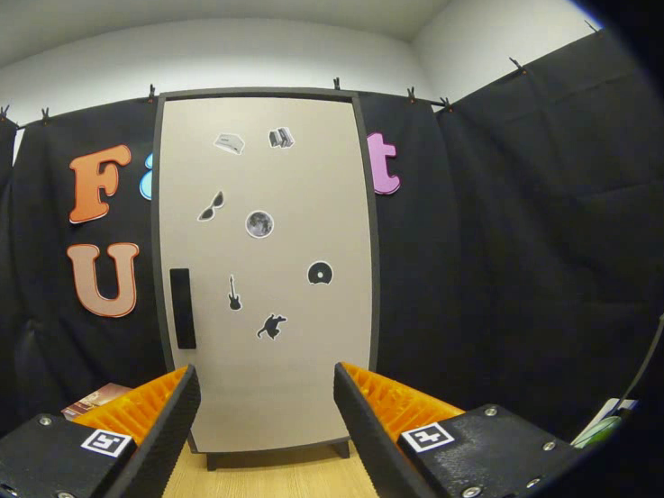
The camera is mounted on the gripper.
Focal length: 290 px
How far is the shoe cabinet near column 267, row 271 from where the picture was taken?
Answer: 47.1 cm.
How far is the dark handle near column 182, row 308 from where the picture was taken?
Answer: 42.0 cm.
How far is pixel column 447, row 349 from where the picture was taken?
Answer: 118.9 cm.
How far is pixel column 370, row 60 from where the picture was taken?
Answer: 150.0 cm.
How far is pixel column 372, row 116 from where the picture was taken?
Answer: 120.6 cm.
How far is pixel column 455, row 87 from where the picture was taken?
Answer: 138.1 cm.
